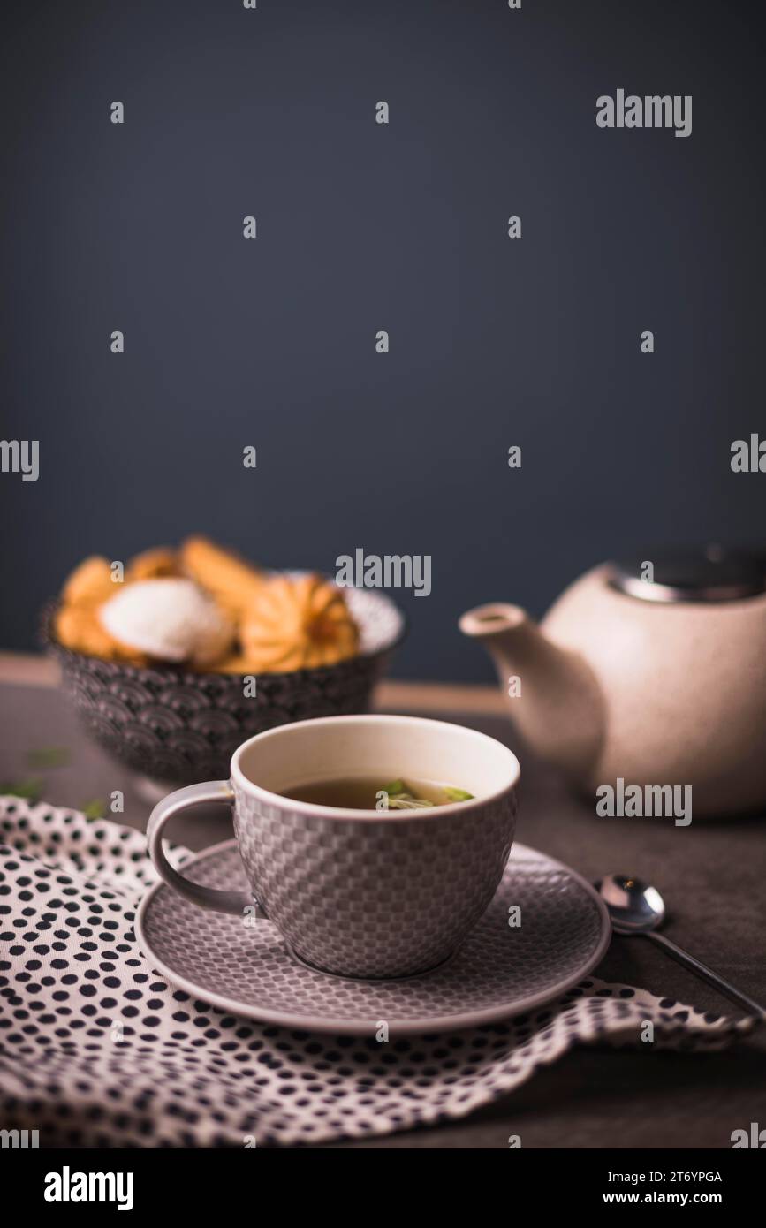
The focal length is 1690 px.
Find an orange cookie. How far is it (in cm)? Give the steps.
Pixel: (297, 625)
Edges: (239, 635), (350, 617)
Apparent size = √((350 − 239)² + (635 − 617)²) = 112 px
True size ≈ 4.9 cm
Distance from the camera = focal length × true size ÷ apparent size = 1690 × 4.9 ÷ 112 = 73.9 cm
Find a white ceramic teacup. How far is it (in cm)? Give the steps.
Pixel: (361, 852)
Edges: (151, 845), (512, 837)
Apparent size = √((512 − 151)² + (845 − 837)²) = 361 px
True size ≈ 11.6 cm
Distance from the camera = focal length × true size ÷ apparent size = 1690 × 11.6 ÷ 361 = 54.3 cm
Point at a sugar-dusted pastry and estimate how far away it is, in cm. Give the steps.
Pixel: (169, 622)
Edges: (102, 605), (233, 638)
Apparent size = √((233 − 102)² + (638 − 605)²) = 135 px
True size ≈ 5.8 cm
Distance from the camera = focal length × true size ÷ apparent size = 1690 × 5.8 ÷ 135 = 72.6 cm
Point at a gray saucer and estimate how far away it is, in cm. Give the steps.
Pixel: (363, 1006)
Edges: (150, 962), (607, 947)
Apparent size = √((607 − 150)² + (962 − 947)²) = 457 px
True size ≈ 15.2 cm
Distance from the camera = focal length × true size ÷ apparent size = 1690 × 15.2 ÷ 457 = 56.2 cm
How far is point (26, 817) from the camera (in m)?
0.68
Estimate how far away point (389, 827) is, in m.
0.52
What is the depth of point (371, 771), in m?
0.60
